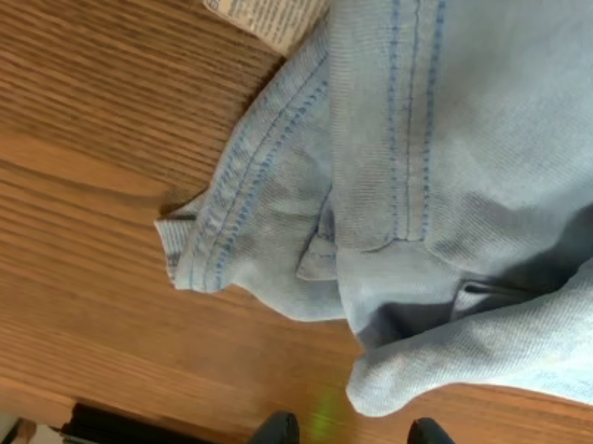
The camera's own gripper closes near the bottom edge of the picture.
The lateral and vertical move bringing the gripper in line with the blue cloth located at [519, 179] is 4 cm to the right and 4 cm up.
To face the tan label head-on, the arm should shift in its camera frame up.
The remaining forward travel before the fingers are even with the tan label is 5 cm.
